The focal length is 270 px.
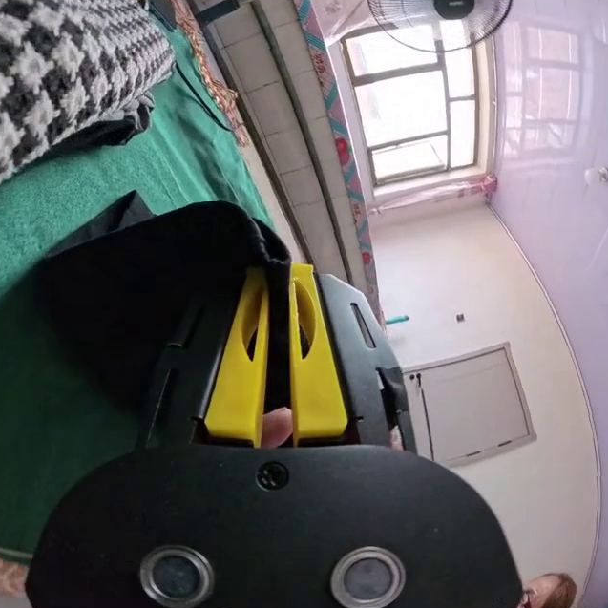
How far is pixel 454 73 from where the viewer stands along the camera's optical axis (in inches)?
99.66

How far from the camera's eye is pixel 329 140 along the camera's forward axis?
1.256 m

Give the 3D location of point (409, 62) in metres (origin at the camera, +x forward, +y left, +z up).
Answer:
(2.505, -1.532, 3.154)

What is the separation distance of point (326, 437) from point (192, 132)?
0.546 metres

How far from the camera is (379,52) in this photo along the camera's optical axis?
2.411 meters

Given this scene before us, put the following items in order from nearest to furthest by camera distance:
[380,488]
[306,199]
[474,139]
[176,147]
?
[380,488] < [176,147] < [306,199] < [474,139]

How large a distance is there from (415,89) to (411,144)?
0.863 m

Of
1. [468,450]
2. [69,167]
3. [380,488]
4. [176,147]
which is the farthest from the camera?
[468,450]

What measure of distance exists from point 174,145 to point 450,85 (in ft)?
14.225

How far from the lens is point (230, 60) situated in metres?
0.882

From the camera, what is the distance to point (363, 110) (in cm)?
306.4

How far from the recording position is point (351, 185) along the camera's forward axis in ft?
4.864

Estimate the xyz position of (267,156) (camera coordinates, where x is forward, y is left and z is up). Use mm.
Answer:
(1308, 190, 804)

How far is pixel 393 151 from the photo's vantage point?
11.691ft

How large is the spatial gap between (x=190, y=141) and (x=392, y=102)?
12.723 feet

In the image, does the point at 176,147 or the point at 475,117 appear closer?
the point at 176,147

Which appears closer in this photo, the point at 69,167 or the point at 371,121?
the point at 69,167

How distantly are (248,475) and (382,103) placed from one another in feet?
13.818

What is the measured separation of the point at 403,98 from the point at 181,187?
4.042m

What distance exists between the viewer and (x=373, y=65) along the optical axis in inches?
101.13

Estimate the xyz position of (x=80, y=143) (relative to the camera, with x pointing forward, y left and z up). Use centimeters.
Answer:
(17.5, 22.3, 15.4)

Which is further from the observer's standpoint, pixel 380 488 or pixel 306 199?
pixel 306 199

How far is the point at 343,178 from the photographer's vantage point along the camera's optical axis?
1446 millimetres
